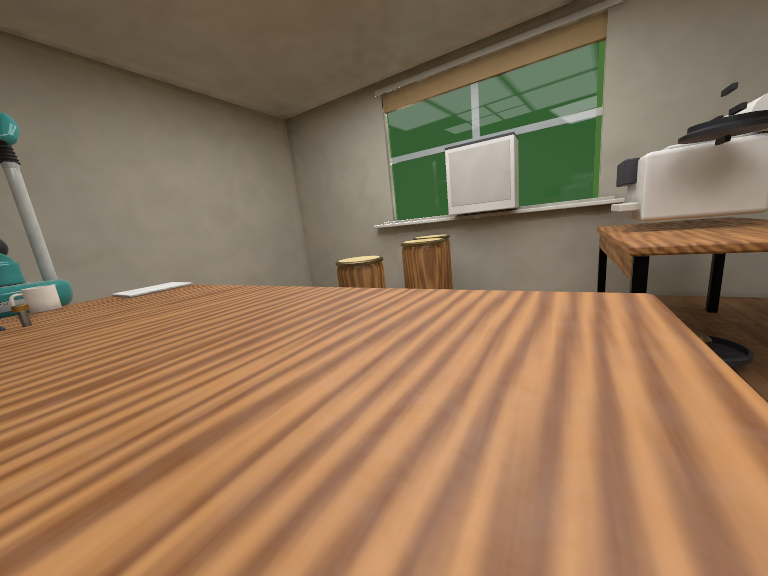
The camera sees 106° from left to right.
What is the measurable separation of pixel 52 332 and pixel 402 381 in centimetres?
102.8

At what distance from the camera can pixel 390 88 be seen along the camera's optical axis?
3601 mm

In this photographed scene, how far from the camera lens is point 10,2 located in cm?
201.6

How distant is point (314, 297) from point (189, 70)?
361.0 cm

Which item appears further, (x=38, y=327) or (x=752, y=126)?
(x=752, y=126)

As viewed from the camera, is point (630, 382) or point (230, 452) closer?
point (230, 452)

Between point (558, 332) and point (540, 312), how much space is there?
100 millimetres

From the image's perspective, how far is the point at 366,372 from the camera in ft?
1.278

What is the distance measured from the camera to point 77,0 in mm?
2057

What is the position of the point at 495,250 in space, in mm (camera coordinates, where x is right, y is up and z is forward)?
(1316, 443, 3443)

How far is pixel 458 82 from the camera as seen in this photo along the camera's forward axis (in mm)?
3254

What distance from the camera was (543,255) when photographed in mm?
3203

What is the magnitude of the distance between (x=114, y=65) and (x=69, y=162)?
1.077 metres

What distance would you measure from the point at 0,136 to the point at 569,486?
2358 mm

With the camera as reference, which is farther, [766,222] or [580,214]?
[580,214]

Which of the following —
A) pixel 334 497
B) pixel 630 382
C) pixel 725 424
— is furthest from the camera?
pixel 630 382

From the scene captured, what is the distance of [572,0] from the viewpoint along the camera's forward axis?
2.602m

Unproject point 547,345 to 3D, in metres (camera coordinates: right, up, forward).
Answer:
(0.230, -0.081, 0.410)

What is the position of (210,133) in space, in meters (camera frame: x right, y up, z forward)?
(-2.140, 1.906, 3.598)

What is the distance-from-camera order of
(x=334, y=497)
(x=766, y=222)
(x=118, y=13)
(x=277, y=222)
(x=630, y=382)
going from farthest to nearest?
(x=277, y=222), (x=118, y=13), (x=766, y=222), (x=630, y=382), (x=334, y=497)

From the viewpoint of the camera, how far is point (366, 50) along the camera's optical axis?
118.37 inches

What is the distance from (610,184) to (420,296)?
3.063 meters

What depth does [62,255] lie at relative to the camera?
2545 millimetres
